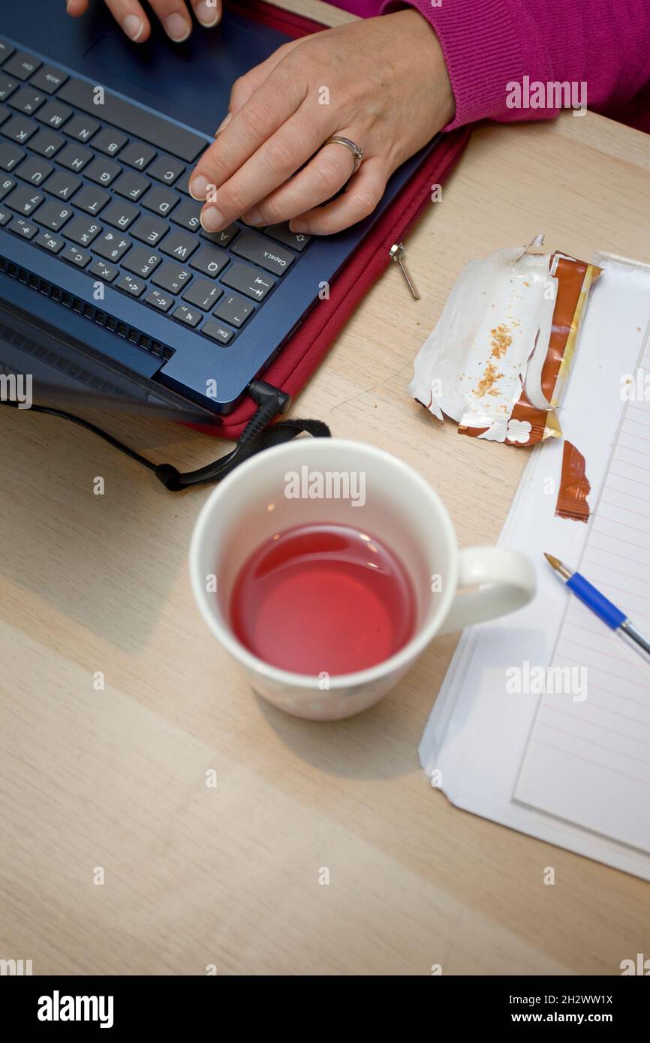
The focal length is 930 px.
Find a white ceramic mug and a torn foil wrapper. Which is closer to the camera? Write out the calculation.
White ceramic mug: pixel (377, 516), depth ≈ 33.8 cm
Torn foil wrapper: pixel (505, 344), depth ≈ 40.3 cm
Compare the depths: 33.8 < 40.3
Answer: white ceramic mug
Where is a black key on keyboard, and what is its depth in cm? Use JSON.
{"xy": [135, 121], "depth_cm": 42.8}
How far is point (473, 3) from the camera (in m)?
0.45
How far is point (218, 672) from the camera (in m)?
0.36
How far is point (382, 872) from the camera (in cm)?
33.8
